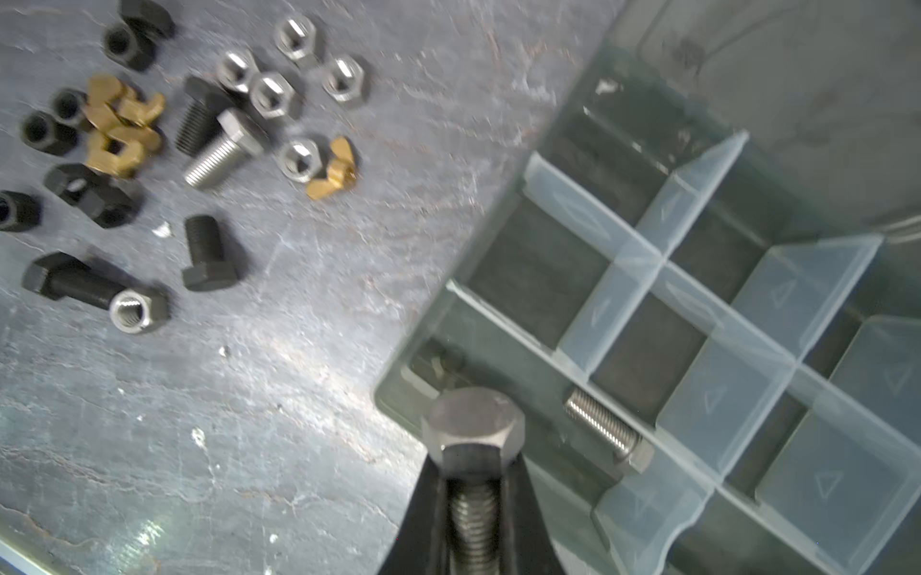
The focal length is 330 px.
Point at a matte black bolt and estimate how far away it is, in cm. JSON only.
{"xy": [212, 274], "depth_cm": 18.4}
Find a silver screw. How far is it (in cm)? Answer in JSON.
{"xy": [241, 142], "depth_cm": 18.5}
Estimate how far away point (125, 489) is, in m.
0.207
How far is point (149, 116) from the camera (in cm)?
19.4
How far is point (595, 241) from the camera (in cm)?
18.5
